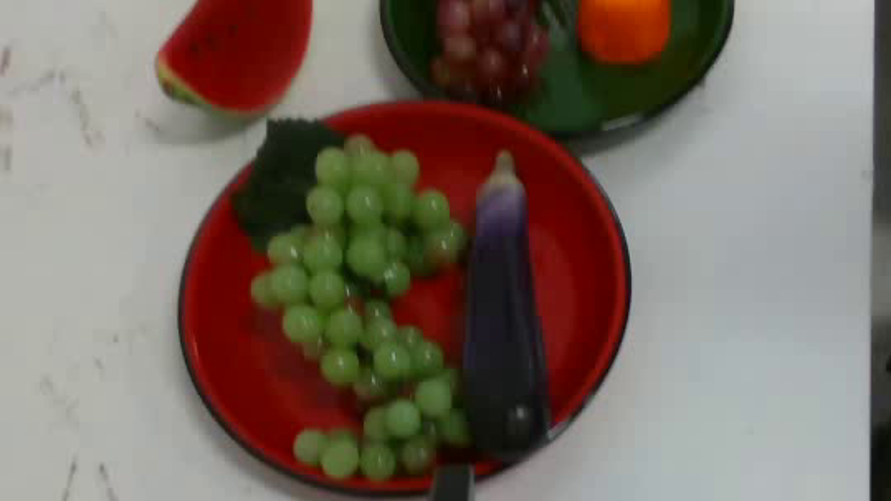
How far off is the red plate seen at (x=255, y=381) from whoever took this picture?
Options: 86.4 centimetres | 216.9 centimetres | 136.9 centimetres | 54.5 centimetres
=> 54.5 centimetres
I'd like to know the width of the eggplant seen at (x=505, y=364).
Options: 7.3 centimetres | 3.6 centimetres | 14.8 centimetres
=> 3.6 centimetres
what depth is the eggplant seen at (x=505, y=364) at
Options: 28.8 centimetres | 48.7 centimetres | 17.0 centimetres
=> 48.7 centimetres
